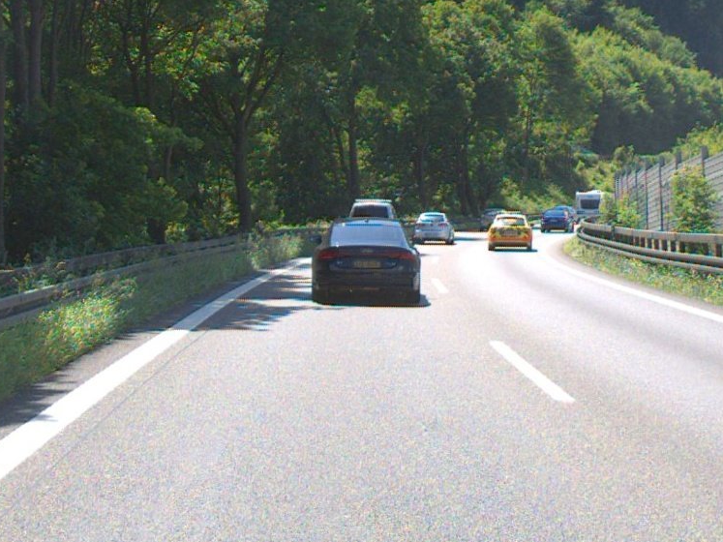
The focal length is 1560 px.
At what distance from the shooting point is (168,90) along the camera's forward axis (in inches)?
2054

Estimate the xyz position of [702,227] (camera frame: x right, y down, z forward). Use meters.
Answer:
(7.60, -0.92, 35.02)

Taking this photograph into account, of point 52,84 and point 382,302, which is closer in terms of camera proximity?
point 382,302

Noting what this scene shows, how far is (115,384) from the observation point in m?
13.7

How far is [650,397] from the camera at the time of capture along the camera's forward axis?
13405 mm

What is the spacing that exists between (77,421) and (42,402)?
1.20m

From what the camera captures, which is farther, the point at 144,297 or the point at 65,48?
the point at 65,48

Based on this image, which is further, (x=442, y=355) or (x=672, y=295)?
(x=672, y=295)

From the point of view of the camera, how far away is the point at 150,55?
1921 inches

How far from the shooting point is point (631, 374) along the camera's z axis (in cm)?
1539

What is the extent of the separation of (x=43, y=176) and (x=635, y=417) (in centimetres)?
2059

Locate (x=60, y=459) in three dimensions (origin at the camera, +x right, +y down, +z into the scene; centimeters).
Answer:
(-186, 110, 968)

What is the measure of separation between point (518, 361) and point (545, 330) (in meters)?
4.58

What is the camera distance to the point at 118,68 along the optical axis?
53265mm

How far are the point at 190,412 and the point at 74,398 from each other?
1360mm

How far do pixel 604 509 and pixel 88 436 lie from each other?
158 inches

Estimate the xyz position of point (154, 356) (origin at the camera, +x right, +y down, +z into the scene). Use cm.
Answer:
(-215, 85, 1627)

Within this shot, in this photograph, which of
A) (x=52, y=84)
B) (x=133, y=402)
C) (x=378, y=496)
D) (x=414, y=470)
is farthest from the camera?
(x=52, y=84)

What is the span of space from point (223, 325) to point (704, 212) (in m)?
18.2

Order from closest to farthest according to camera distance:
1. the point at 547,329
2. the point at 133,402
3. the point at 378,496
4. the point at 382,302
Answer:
the point at 378,496 → the point at 133,402 → the point at 547,329 → the point at 382,302

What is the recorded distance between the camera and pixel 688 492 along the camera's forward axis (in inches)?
343

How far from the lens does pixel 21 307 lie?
52.8 feet

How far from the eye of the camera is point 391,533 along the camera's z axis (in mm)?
7636
